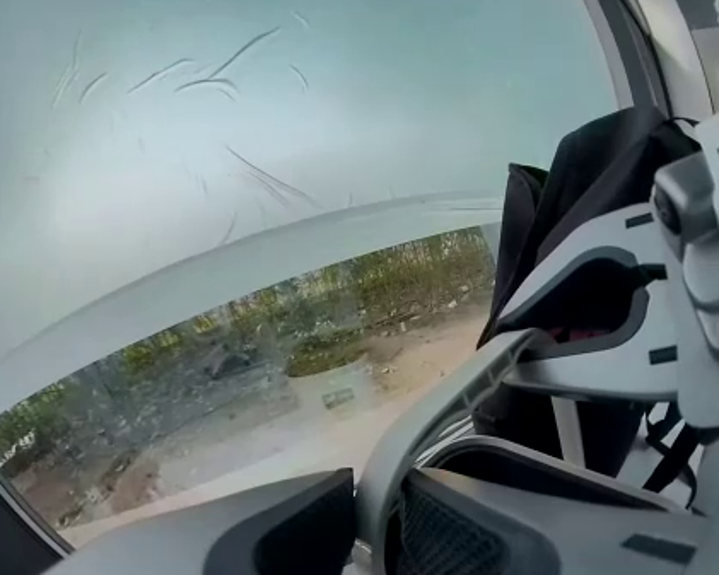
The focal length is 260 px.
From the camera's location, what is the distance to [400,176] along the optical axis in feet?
0.930

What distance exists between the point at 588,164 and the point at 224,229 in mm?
335

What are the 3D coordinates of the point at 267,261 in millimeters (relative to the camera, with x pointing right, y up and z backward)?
(-86, 25, -239)

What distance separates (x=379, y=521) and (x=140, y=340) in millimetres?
252

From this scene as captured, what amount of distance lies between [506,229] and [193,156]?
327 mm

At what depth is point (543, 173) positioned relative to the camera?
28.1 cm

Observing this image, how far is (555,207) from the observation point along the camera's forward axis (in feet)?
0.661

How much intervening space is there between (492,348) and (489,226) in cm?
29.7

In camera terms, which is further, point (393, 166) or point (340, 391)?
point (340, 391)

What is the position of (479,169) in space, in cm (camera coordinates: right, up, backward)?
(16.0, 16.7, -33.2)

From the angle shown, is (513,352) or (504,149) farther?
(504,149)

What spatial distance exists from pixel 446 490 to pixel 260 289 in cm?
22.3

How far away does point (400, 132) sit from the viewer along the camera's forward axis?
0.279m

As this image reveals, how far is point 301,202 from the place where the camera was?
24.5 centimetres

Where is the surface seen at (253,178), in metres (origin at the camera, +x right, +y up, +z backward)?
(-0.095, 0.101, -0.226)

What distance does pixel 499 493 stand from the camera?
0.056 m

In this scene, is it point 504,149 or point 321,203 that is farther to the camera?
point 504,149

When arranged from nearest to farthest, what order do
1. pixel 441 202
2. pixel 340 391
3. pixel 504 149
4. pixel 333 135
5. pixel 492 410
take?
pixel 492 410 < pixel 333 135 < pixel 441 202 < pixel 504 149 < pixel 340 391

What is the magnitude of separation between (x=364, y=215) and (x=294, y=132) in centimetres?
10.6

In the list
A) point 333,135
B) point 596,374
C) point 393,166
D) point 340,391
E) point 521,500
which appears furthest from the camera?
point 340,391

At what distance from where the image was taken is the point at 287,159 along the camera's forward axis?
0.235m

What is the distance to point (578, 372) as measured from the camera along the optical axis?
0.290 ft

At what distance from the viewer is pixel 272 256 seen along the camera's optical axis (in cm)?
24.0
